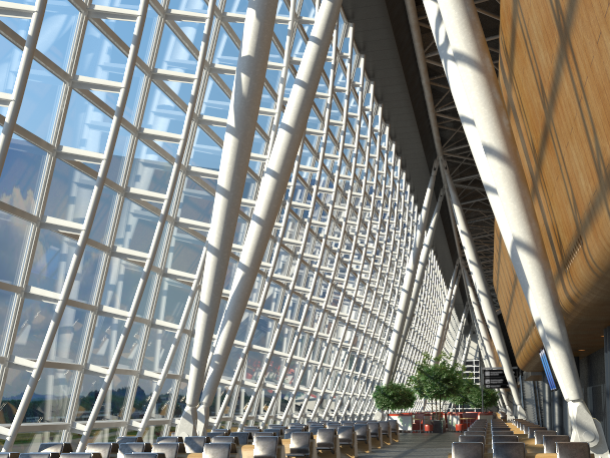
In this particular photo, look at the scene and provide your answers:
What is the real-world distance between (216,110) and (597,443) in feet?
35.2

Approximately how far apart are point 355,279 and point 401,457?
61.4ft

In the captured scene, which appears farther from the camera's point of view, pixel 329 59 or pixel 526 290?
pixel 329 59

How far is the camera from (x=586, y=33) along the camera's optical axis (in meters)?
9.11

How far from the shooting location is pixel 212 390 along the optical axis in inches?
729

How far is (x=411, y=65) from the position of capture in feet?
117

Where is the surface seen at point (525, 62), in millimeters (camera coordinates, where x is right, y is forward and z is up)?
(3146, 13610, 2343)

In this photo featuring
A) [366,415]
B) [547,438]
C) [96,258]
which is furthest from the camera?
[366,415]

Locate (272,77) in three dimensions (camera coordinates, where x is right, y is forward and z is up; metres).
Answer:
(-0.88, 24.12, 3.92)

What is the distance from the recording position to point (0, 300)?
13.0 m

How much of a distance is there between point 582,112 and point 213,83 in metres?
11.1

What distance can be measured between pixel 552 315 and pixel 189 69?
8.64 m

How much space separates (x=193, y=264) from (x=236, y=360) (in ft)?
18.9

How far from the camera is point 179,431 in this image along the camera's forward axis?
17.6 m

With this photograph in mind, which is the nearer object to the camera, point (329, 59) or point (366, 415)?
point (329, 59)

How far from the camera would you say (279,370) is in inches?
1223

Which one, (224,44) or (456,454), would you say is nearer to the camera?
(456,454)

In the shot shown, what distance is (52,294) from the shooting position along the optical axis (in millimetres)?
13343

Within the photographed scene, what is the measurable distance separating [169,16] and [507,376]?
35.8m

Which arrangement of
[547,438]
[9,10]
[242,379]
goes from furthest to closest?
[242,379]
[547,438]
[9,10]

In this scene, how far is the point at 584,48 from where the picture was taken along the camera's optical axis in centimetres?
938

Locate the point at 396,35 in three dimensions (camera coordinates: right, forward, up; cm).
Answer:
(306, 3214, 653)

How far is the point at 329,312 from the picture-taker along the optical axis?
37.1 m
